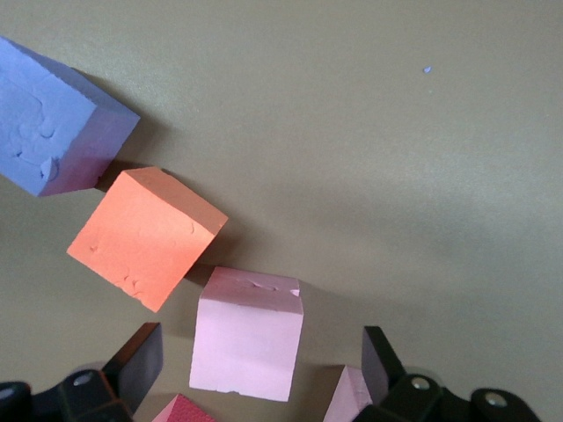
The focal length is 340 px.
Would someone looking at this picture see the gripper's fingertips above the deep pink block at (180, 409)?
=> Yes.
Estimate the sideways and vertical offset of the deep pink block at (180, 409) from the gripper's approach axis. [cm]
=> Left: 7.1 cm; down: 9.8 cm.
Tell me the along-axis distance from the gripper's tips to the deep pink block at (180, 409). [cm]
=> Roughly 9.2 cm.
